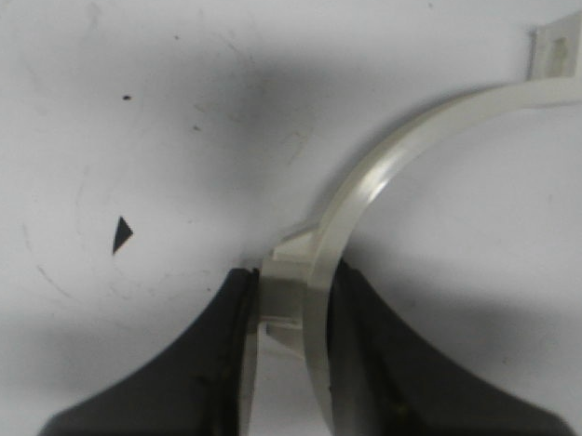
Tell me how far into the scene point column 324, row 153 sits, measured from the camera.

Point column 324, row 153 appears at a camera distance of 12.5 cm.

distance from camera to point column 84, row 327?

In this image, the depth of point column 84, row 327 is roughly 12.9 cm.

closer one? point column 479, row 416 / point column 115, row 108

Of the two, point column 479, row 416 and point column 115, row 108, the one nearest the camera is point column 479, row 416.

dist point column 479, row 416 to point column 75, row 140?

As the crow flies, point column 479, row 416 to point column 75, row 140 is 10.9 cm.

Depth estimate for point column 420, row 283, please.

The distance from the camera to point column 420, row 283 comes out to 13.4 cm.

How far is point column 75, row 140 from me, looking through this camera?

The estimated depth of point column 75, row 140 from the camera is 11.9 cm.

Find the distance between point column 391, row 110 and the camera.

Looking through the camera, point column 391, row 110 is about 12.4 cm away.

